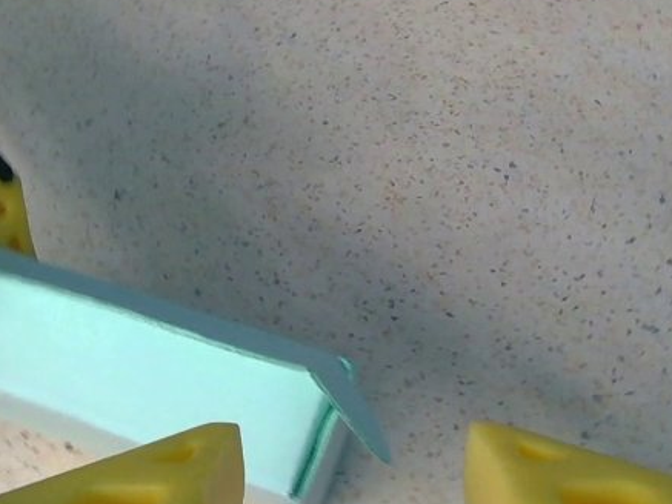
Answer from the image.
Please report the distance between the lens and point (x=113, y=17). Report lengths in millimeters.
~419 mm.
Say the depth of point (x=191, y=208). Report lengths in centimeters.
~33.3 cm.
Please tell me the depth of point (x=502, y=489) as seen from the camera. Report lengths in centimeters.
~7.4 cm.
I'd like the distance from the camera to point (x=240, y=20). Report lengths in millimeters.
~405 mm.
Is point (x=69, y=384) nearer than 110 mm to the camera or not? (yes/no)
No.
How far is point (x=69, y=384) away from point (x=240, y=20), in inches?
~12.0 in.
